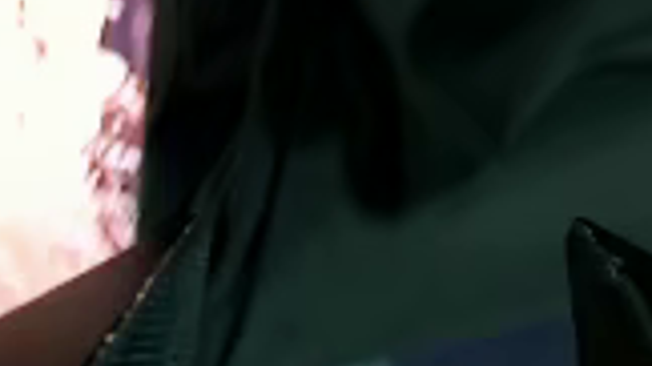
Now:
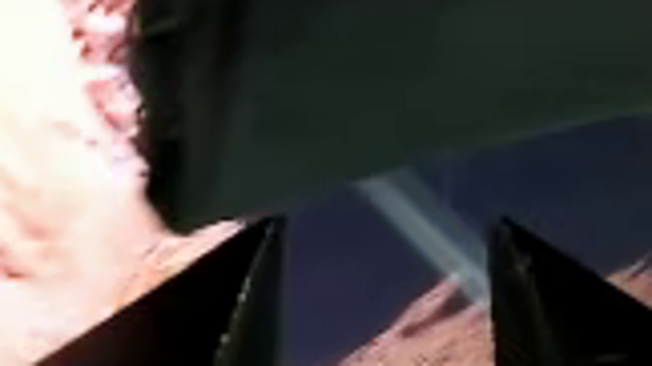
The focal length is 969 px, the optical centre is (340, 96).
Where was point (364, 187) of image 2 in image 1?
out of view
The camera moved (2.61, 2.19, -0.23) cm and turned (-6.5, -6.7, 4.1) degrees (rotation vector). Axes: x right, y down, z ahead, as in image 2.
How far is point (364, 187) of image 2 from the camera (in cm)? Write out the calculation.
In image 1: out of view, so can't triangulate
Depth by eye ≈ 28.0 cm
